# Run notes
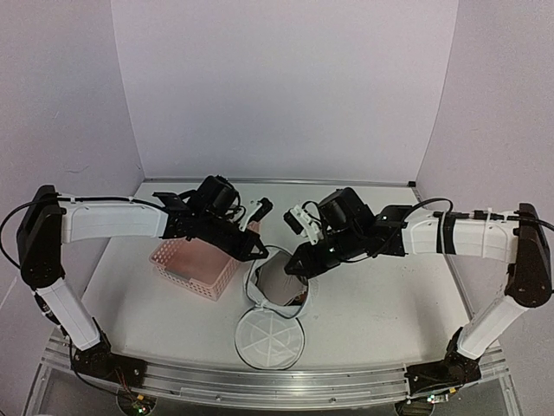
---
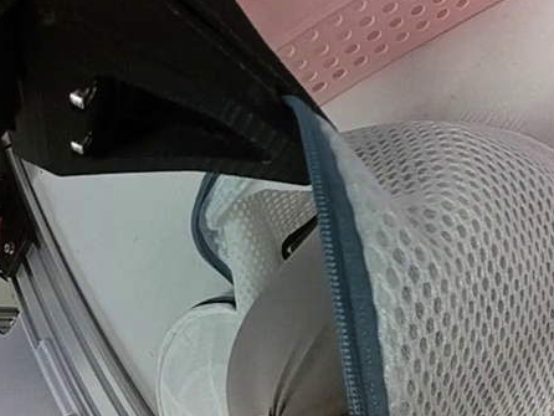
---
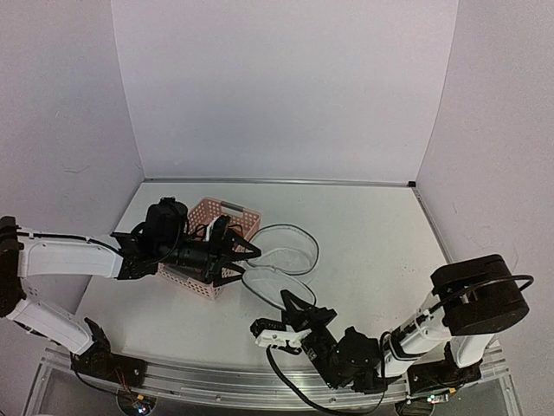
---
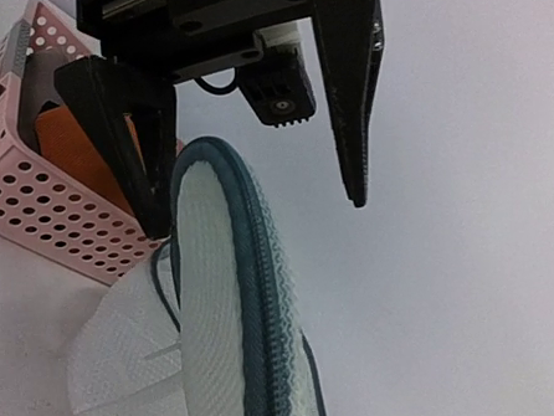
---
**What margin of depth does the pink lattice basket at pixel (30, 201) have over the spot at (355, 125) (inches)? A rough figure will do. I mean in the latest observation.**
~4 inches

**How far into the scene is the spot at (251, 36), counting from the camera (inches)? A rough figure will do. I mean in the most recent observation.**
~7 inches

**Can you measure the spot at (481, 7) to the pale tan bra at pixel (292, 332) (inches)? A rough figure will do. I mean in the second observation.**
~9 inches

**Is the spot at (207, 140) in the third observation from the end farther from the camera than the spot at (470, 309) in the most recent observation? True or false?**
False

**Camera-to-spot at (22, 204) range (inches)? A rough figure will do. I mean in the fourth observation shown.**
~10 inches

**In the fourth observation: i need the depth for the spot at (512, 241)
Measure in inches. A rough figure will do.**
~27 inches

